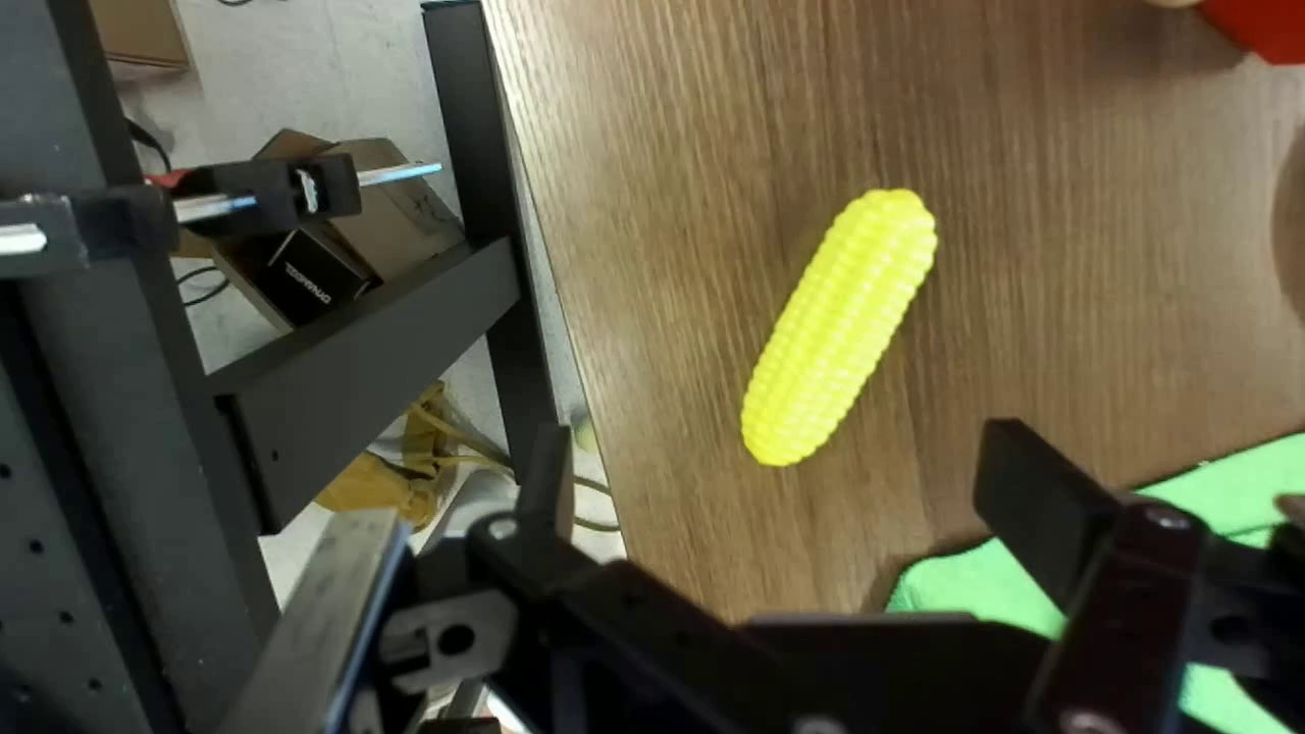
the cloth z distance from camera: 27.0 cm
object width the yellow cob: 3.3 cm
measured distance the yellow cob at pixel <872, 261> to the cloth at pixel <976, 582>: 13.1 cm
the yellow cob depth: 21.8 cm
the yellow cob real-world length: 9.4 cm
